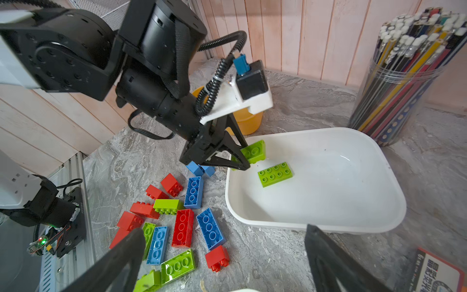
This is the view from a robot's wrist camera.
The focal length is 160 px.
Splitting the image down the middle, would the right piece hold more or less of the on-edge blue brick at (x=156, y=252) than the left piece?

Less

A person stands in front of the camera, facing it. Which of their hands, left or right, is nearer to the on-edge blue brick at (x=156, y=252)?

Right

